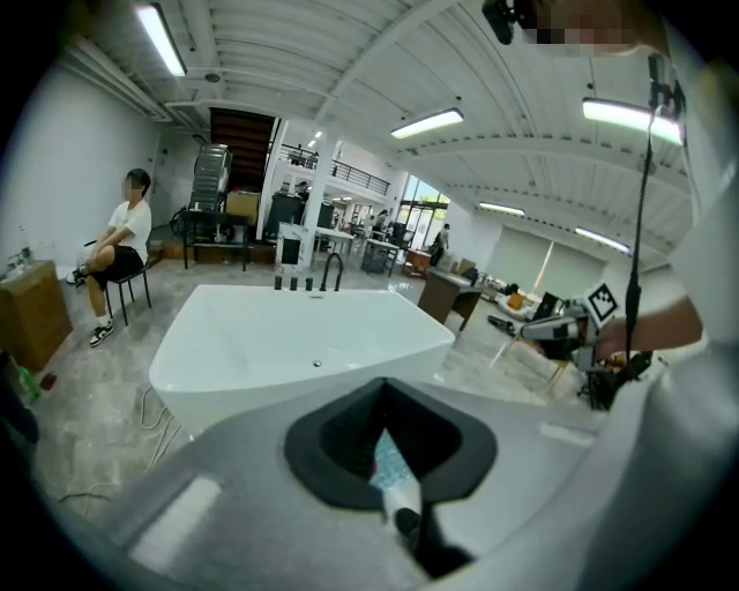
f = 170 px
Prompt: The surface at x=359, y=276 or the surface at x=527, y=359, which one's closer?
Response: In this photo, of the surface at x=527, y=359 and the surface at x=359, y=276, the one closer to the camera is the surface at x=527, y=359.

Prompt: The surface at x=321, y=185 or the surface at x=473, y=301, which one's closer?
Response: In this photo, of the surface at x=473, y=301 and the surface at x=321, y=185, the one closer to the camera is the surface at x=473, y=301.

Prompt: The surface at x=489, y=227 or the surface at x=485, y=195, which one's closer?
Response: In this photo, of the surface at x=485, y=195 and the surface at x=489, y=227, the one closer to the camera is the surface at x=485, y=195.

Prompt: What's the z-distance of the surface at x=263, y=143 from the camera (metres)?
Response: The surface at x=263, y=143 sits 2.53 m from the camera.

